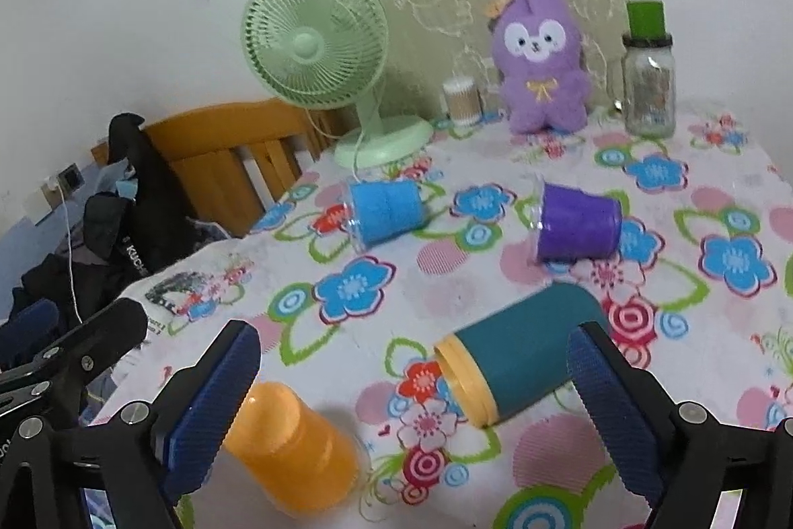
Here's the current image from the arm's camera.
From the camera's view, which of right or left makes the statement 'the orange cup at [305, 464] lies to the ___ of the green lid' true?
Left.
Would light from a torch held at the orange cup at [305, 464] have to travel right or left across the picture to reach the purple cup at [578, 223]?
Right.
Which way should I push the purple cup at [578, 223] to get it closer to the blue cup at [383, 211]: left or right, from the camera's view?
Left.
First claim: the green lid is nearer the camera than the orange cup at [305, 464]. Second claim: the orange cup at [305, 464] is nearer the camera than the green lid. Which is false, the second claim or the first claim?
The first claim.
In a horizontally flipped copy of this photo, which side would the green lid be on compared with the blue cup at [383, 211], right or left?
Left.
